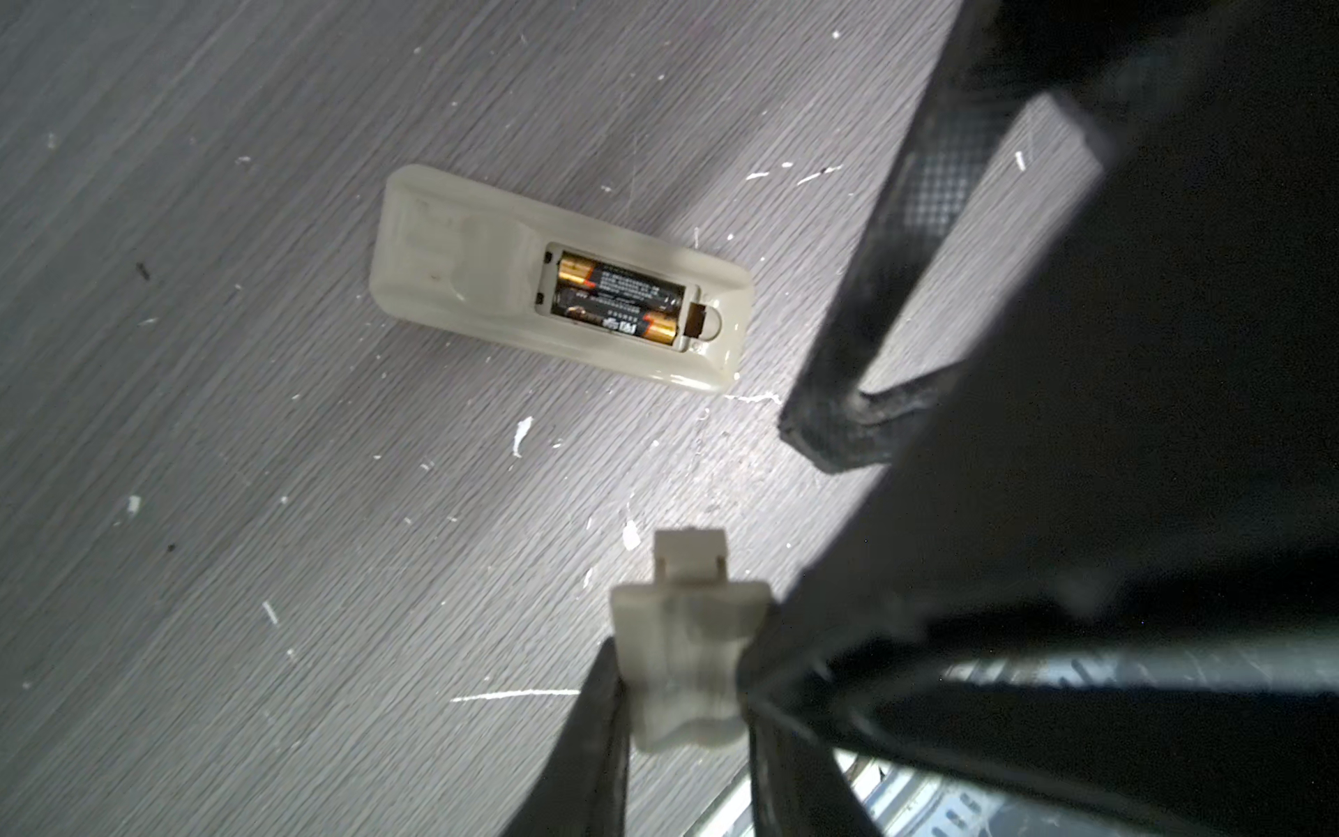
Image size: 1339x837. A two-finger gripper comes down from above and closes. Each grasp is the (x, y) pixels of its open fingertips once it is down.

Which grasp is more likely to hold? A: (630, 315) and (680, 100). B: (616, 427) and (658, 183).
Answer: B

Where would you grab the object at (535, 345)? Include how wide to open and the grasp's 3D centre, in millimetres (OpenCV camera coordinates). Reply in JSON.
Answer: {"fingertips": [[557, 387], [597, 191]], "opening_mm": 71, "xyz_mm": [-42, -39, 179]}

